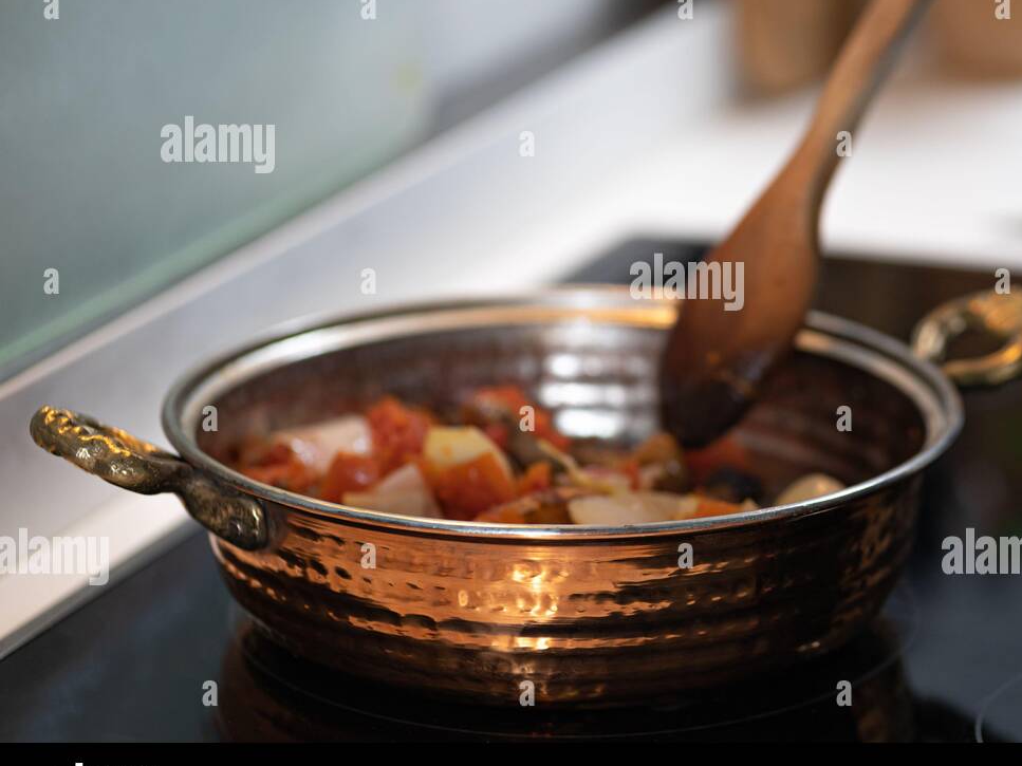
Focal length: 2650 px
what's the real distance the copper pan at 573,570 to the onion piece at 326,442
Round it.
Answer:
Around 5 inches.
How long is the pan rim at 547,306 please? Round it.
Answer:
Around 9 inches.
Given the onion piece at 326,442 and the copper pan at 573,570, return the one closer to the camera.
Answer:
The copper pan.
